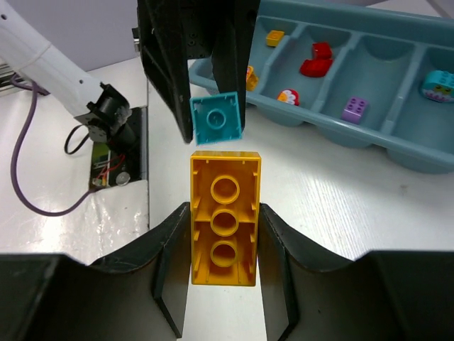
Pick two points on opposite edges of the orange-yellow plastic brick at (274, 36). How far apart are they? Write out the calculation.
Actual span ≈ 4.3 cm
Edge pixels: (268, 45), (279, 30)
Apparent span = √((279 − 268)² + (45 − 30)²) = 19 px
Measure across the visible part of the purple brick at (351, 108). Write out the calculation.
Actual span ≈ 3.3 cm
Edge pixels: (346, 105), (362, 114)
Apparent span = √((362 − 346)² + (114 − 105)²) = 18 px
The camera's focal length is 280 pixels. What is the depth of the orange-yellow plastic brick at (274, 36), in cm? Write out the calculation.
Depth = focal length × actual span / apparent span = 280 × 4.3 / 19 = 63.4 cm
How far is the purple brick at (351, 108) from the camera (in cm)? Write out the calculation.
Depth = focal length × actual span / apparent span = 280 × 3.3 / 18 = 51.3 cm
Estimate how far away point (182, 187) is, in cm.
53.2
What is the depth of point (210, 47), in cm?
23.1
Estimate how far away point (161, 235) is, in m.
0.098
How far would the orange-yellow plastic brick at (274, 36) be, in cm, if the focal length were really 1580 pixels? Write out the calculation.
Depth = focal length × actual span / apparent span = 1580 × 4.3 / 19 = 357.6 cm
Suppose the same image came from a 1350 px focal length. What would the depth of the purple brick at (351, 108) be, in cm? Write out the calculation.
Depth = focal length × actual span / apparent span = 1350 × 3.3 / 18 = 247.5 cm
